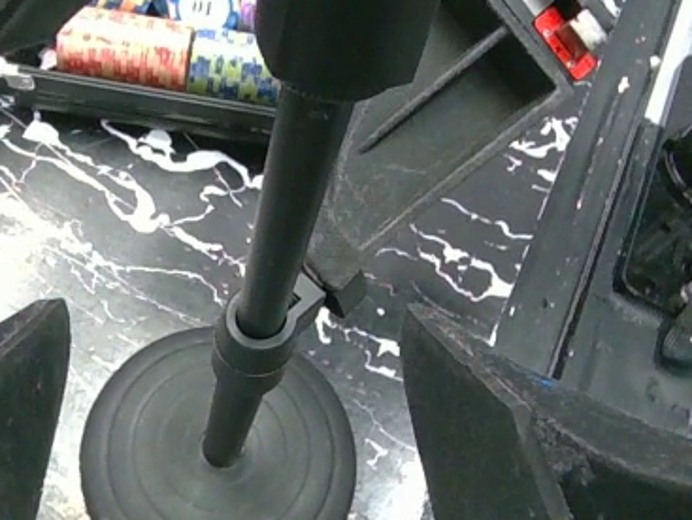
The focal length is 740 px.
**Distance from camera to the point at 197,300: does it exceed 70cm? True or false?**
False

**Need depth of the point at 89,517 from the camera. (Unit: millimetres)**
Its depth is about 285mm.

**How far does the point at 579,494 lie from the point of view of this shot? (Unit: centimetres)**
That's 7.7cm.

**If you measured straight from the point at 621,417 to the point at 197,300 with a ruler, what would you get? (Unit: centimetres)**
That's roughly 27.4cm.

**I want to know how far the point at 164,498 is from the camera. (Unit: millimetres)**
It's roughly 288mm from the lens.

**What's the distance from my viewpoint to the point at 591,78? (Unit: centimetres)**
Depth: 48.4cm.

